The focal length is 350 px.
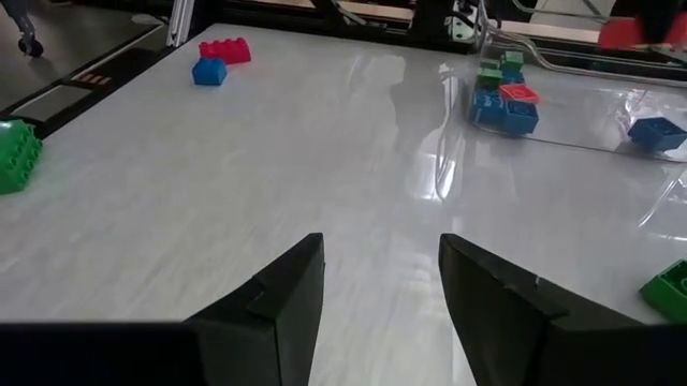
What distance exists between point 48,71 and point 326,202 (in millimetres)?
2916

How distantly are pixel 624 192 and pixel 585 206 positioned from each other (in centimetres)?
5.3

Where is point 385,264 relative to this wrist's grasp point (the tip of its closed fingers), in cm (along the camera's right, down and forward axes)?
(2.2, 3.5, 15.8)

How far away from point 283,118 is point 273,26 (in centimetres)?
28.8

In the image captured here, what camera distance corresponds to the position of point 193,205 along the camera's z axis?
303 mm

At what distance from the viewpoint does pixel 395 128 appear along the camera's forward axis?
404mm

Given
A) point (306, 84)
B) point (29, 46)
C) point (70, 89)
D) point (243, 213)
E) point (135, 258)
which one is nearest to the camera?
point (135, 258)

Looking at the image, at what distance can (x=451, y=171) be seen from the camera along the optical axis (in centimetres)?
35.2

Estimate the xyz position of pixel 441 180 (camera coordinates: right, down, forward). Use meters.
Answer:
(0.096, -0.014, 0.341)

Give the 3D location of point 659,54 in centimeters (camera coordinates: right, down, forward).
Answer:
(46.8, -20.8, 51.2)

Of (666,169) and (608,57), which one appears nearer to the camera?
(666,169)

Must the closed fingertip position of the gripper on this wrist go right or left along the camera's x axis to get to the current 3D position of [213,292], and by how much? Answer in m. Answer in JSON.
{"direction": "left", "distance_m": 0.102}

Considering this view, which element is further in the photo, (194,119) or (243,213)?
(194,119)

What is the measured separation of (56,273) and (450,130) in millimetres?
388

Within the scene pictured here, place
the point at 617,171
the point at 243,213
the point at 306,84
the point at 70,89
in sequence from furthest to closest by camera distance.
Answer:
the point at 70,89, the point at 306,84, the point at 617,171, the point at 243,213

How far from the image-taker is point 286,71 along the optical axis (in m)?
0.498

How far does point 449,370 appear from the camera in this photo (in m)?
0.213

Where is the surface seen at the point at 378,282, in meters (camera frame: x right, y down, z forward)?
(0.025, 0.064, 0.256)

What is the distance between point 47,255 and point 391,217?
268 millimetres

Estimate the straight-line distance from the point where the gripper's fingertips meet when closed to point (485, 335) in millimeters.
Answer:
40

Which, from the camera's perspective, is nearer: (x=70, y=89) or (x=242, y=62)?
(x=242, y=62)

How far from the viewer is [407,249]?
0.912 ft

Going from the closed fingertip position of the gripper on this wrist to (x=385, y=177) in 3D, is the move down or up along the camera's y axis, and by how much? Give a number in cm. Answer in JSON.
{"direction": "up", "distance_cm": 3.5}

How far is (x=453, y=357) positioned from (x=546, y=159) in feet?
0.839

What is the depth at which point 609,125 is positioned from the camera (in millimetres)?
421

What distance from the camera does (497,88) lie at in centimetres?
43.3

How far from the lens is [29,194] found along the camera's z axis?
302 millimetres
